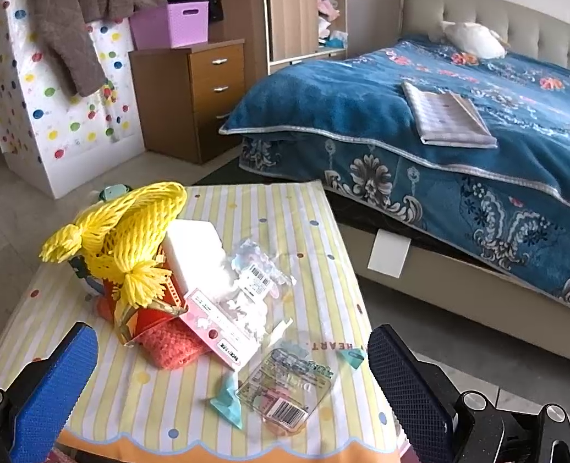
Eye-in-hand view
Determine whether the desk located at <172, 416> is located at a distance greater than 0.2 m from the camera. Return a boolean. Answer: true
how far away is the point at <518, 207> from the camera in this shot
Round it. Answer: 0.51 m
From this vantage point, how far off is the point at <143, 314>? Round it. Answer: 0.30 m
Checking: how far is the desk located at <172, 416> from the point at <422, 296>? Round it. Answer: 0.66 m
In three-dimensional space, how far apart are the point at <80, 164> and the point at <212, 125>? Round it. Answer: 0.68 m
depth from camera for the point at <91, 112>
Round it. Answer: 1.36 m
